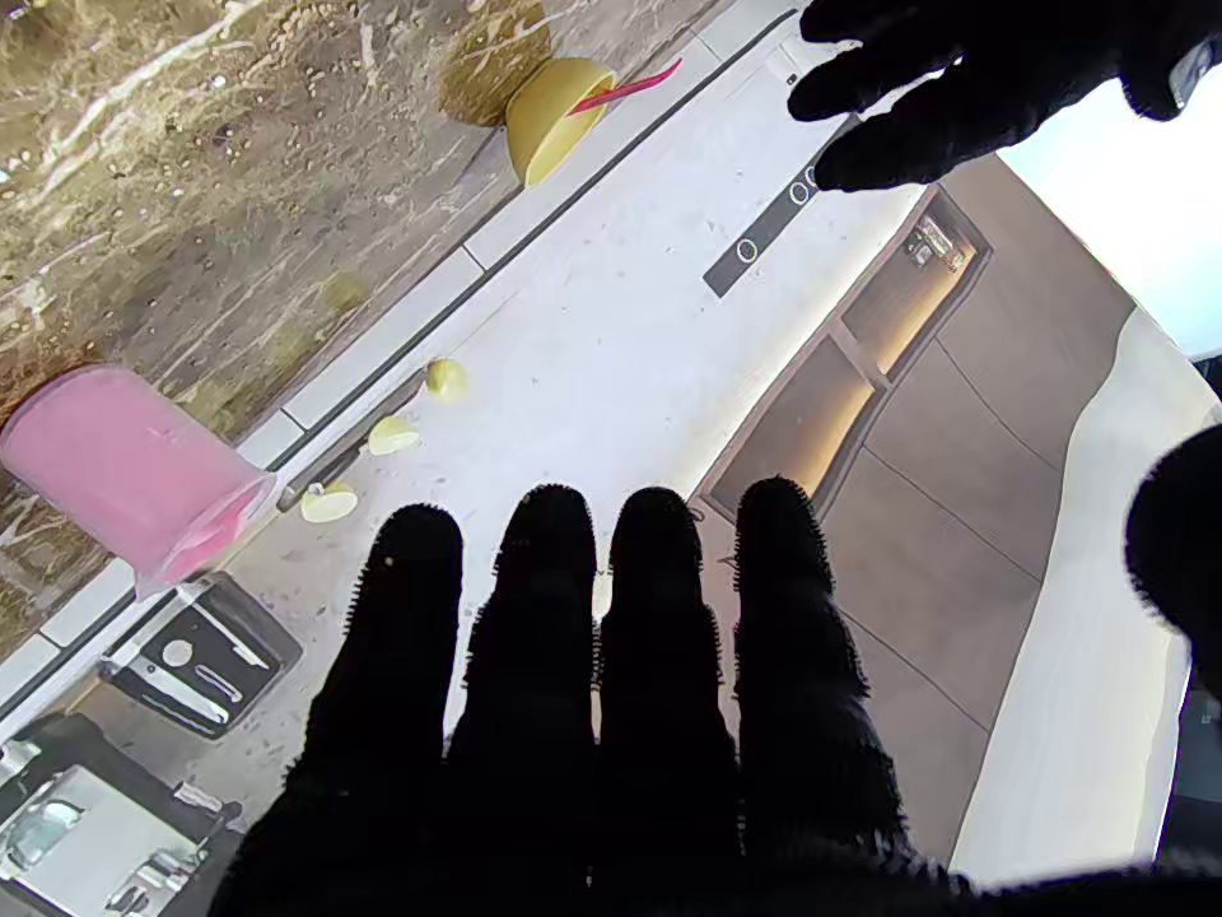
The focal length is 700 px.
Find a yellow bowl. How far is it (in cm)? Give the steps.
Location: (572, 78)
Edge pixels: (512, 157), (595, 62)
Size in pixels = √((595 - 512)² + (157 - 62)²) = 126 px
Actual size ≈ 8.0 cm
Depth = focal length × actual size / size in pixels = 700 × 8.0 / 126 = 44.4 cm
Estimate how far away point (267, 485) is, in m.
0.32
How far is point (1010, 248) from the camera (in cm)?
106.1
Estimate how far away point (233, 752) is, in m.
0.57
